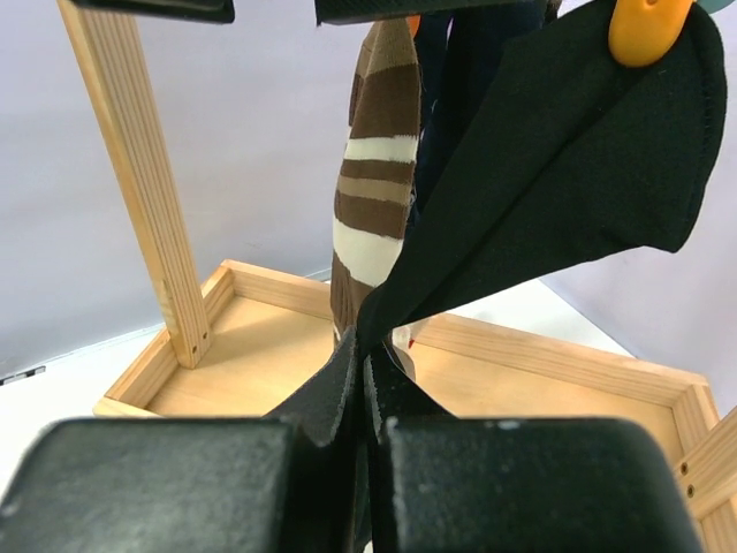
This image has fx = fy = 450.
I want to know how far the surface at (298, 409) is from the camera. Answer in centimetres. Leave out the unit.
Answer: 8
Can you measure the surface at (385, 340) to the surface at (232, 296) in centimetres? Leave out the unit.
Answer: 48
How far does the surface at (331, 68) sit from the surface at (275, 343) in centimetres? Leave out the unit.
Answer: 33
Given the surface at (275, 343) and the surface at (410, 72), return the one closer to the camera.
Answer: surface at (410, 72)
What depth would a depth sensor at the camera report for the surface at (331, 68) in centimetres? Leave out the unit.
Answer: 53
Can you tell how far the surface at (232, 296) is from the camera in centimetres? Leave out the unit.
Answer: 58
I'd like the distance from the camera to the surface at (385, 340). Answer in centimetres. Leave out the unit.
Answer: 13
